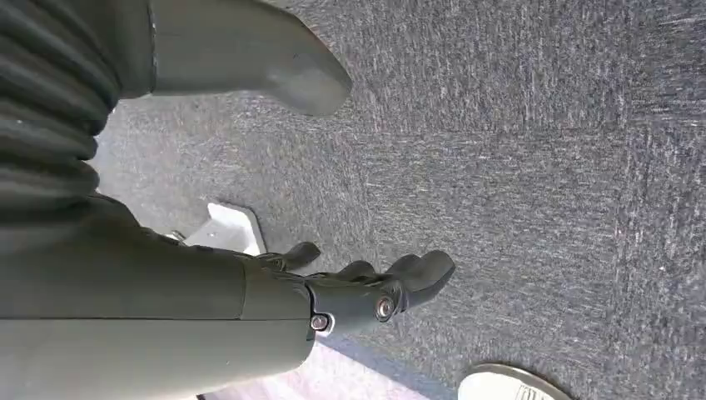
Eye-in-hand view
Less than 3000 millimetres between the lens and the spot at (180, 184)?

yep

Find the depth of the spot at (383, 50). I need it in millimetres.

Roughly 644 millimetres from the viewpoint.

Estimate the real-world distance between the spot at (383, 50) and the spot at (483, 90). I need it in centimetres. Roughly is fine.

The distance is about 20 centimetres.

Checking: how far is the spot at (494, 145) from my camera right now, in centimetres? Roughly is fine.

The depth is 59 centimetres.

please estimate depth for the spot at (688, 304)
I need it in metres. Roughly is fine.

0.51 metres or so.

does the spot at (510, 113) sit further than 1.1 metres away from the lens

nope

